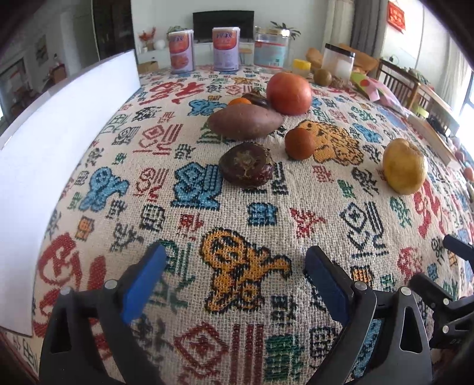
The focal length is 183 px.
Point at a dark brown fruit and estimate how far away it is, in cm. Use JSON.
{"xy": [246, 165], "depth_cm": 13.5}
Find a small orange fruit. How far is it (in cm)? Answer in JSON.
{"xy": [299, 144], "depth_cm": 15.6}
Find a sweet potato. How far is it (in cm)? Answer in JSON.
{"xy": [246, 121], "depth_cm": 16.4}
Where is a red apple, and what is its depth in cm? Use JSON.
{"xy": [288, 93], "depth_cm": 20.2}
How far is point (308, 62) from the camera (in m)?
0.346
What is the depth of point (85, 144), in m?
0.183
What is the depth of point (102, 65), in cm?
17.6
